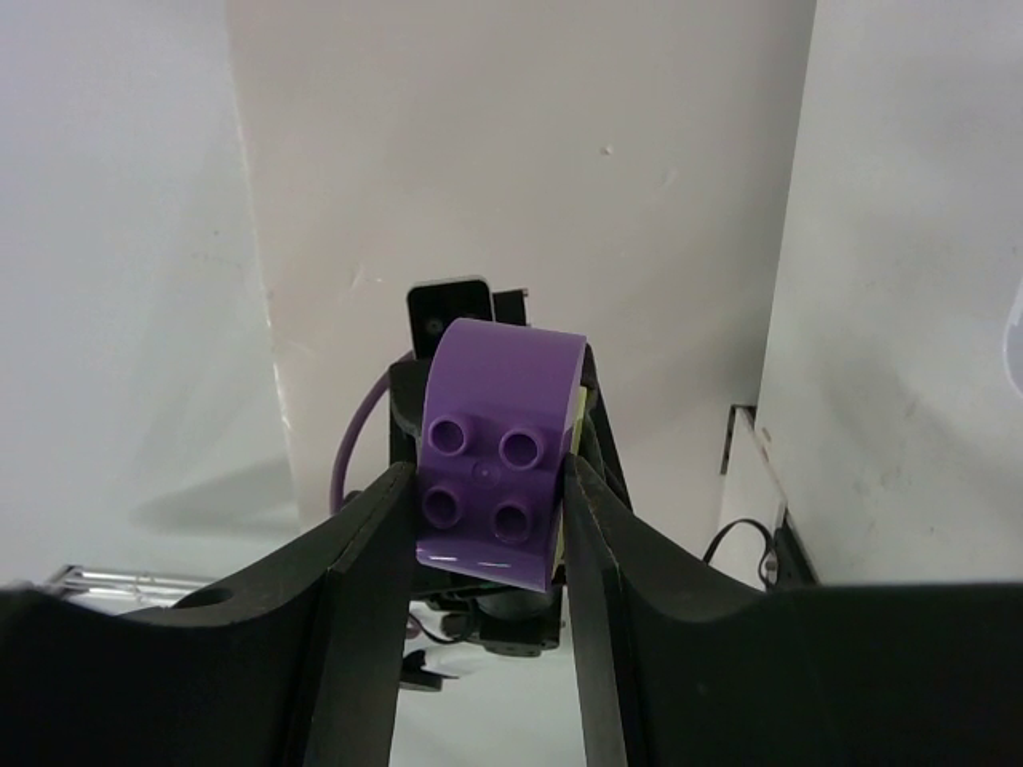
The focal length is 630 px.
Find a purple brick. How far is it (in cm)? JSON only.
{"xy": [491, 445], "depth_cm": 13.5}
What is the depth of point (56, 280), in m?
0.808
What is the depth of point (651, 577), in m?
0.078
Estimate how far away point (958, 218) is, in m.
0.296
